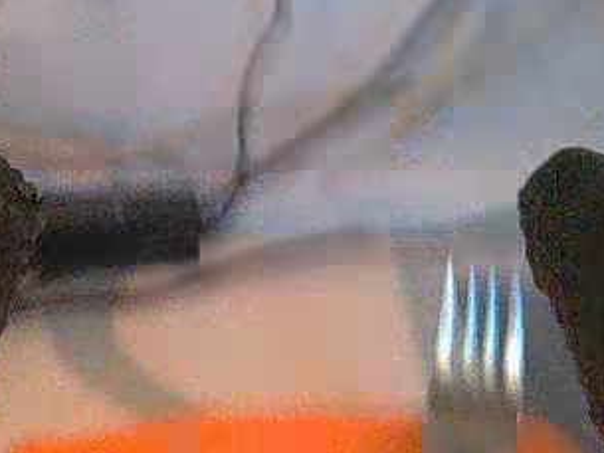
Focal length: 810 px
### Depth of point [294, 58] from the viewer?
471 millimetres.

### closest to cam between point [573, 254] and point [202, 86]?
Point [573, 254].

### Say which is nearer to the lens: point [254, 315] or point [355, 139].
Point [254, 315].

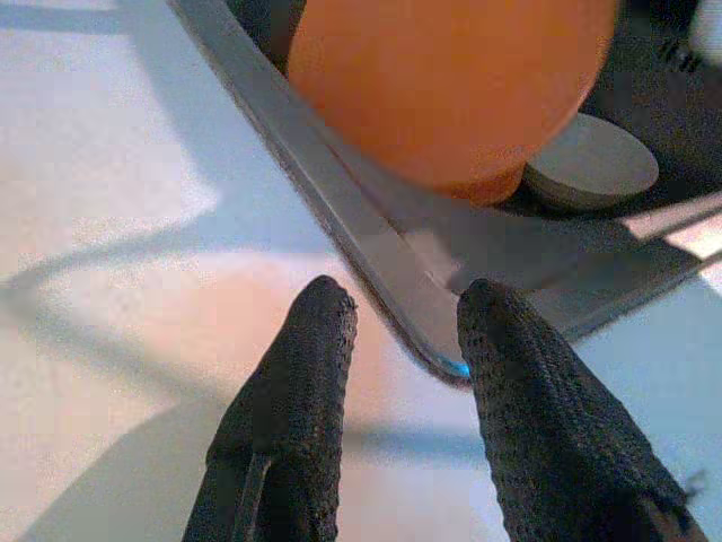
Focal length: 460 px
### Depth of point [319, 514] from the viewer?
63 millimetres.

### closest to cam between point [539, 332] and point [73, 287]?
Point [539, 332].

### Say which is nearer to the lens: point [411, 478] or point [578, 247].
Point [411, 478].

